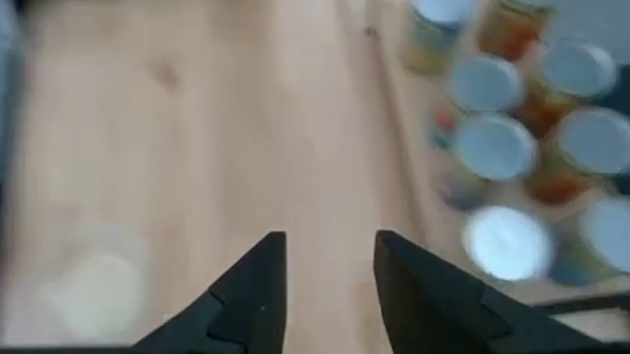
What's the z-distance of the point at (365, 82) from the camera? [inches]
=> approximately 23.8 in
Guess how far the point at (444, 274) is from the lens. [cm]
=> approximately 8.0 cm
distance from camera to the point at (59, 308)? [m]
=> approximately 0.486 m
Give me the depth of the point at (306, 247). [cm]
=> approximately 52.2 cm
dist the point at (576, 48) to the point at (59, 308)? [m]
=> approximately 0.620 m
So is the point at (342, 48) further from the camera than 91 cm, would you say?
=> no
